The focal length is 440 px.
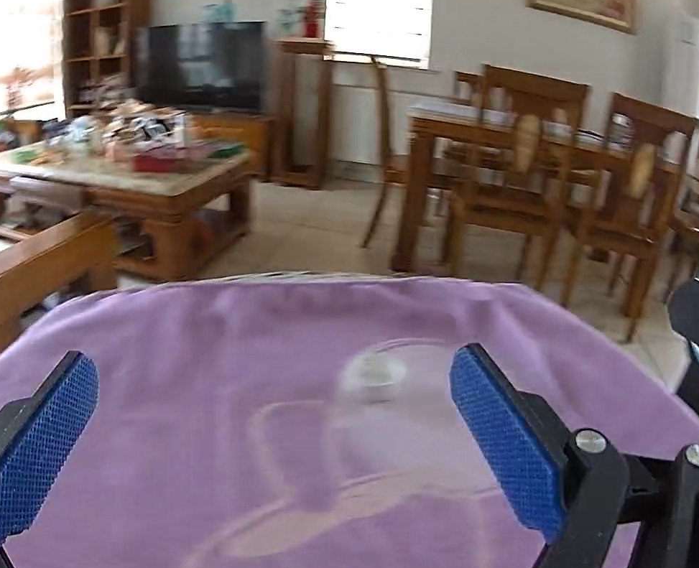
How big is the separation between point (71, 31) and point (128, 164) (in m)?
2.693

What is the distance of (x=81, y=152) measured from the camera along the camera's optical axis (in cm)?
187.1

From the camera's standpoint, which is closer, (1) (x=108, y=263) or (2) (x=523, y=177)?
(1) (x=108, y=263)

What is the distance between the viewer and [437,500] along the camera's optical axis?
229 millimetres

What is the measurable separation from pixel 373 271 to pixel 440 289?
173.1 centimetres

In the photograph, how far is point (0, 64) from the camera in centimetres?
240.1

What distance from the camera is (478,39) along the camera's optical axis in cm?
298.5

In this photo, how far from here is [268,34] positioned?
125.42 inches

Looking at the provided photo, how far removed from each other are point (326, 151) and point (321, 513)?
10.500 feet

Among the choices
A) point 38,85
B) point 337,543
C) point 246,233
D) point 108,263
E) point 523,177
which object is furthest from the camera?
point 38,85

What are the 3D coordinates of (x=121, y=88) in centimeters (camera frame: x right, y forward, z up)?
(-197.0, 323.6, 169.8)

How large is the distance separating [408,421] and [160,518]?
0.543 ft

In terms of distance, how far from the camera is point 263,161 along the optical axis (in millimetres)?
3208

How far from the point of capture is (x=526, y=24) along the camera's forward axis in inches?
112.36

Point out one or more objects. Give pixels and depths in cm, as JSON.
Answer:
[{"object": "purple cloth", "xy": [284, 469], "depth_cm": 23.8}, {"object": "cluttered coffee table", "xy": [126, 182], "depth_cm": 157.4}]

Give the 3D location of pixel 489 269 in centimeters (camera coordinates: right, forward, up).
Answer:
(75.3, 230.0, 6.2)

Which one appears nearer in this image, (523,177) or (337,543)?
(337,543)

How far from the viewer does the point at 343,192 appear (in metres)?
3.219
